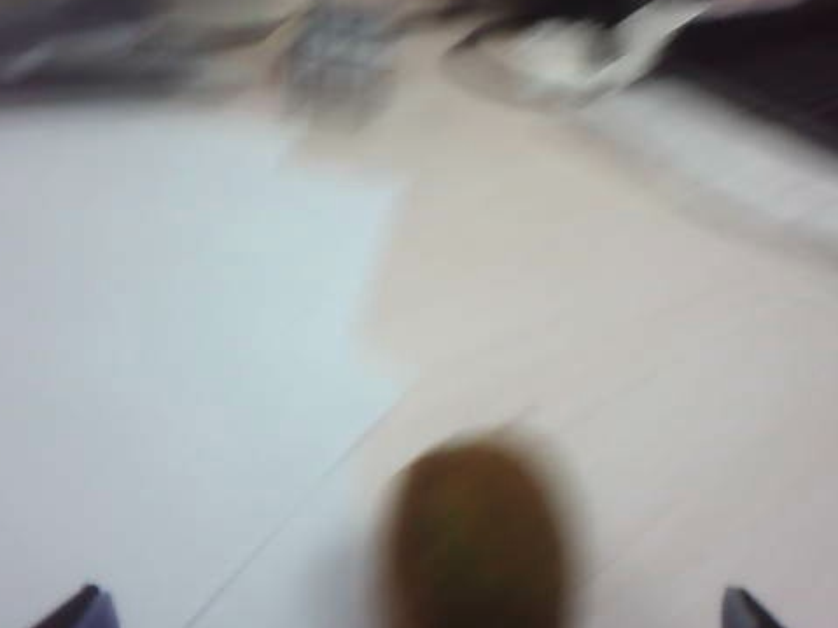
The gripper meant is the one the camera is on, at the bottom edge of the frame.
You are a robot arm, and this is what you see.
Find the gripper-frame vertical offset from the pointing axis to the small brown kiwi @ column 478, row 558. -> 0.084 metres down.
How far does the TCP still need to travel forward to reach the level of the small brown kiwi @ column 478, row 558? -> 0.081 metres forward.
